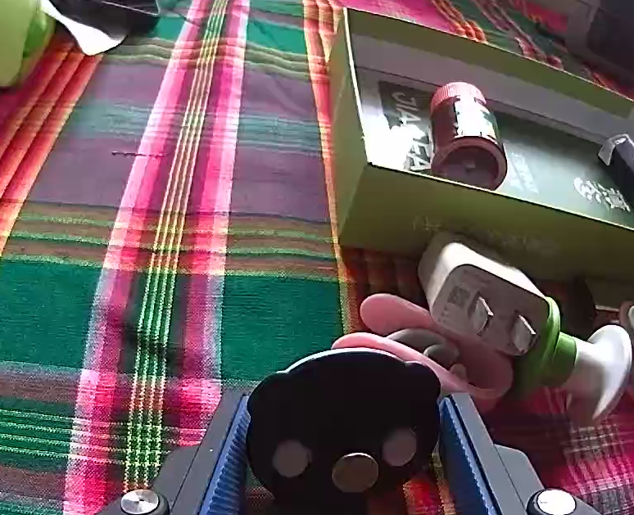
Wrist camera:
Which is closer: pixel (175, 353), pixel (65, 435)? pixel (65, 435)
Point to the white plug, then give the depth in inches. (476, 288), 5 inches
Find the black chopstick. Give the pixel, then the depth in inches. Not in frame
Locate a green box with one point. (509, 235)
